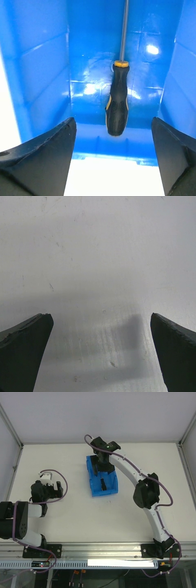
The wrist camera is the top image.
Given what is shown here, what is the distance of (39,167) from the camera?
3.14 inches

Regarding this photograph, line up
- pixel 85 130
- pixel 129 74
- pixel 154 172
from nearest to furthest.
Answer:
1. pixel 129 74
2. pixel 85 130
3. pixel 154 172

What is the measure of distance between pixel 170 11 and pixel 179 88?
3.38 inches

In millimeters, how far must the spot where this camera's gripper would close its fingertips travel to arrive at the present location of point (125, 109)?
76

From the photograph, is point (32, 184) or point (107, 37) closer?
point (32, 184)

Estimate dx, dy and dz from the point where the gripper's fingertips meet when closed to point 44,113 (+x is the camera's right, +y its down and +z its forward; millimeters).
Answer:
(-62, -5, 17)

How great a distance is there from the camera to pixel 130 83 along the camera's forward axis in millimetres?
231

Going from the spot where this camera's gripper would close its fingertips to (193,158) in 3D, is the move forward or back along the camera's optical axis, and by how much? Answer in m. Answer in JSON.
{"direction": "back", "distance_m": 0.082}

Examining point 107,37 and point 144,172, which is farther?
point 144,172

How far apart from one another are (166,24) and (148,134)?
0.148 m

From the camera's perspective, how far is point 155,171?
30.6cm

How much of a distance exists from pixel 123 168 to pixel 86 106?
142 mm

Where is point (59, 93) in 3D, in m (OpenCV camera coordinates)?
(-0.042, -0.005, 0.202)

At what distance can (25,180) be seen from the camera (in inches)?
2.67

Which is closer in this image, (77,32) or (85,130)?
(77,32)

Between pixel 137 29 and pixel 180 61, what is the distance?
6.1cm

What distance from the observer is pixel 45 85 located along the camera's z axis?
0.534 ft

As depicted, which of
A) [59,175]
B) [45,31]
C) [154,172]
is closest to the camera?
[59,175]

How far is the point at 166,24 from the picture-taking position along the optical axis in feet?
0.632

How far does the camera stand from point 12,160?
0.064 metres

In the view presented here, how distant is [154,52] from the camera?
209 mm

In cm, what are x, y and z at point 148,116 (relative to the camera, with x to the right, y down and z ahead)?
(7.3, 2.6, 25.0)

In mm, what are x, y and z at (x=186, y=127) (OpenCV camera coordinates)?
(81, 27, 154)

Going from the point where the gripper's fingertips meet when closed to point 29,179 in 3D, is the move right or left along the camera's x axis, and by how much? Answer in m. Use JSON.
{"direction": "left", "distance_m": 0.040}

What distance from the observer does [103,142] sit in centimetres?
24.1

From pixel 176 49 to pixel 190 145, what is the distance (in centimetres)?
14.5
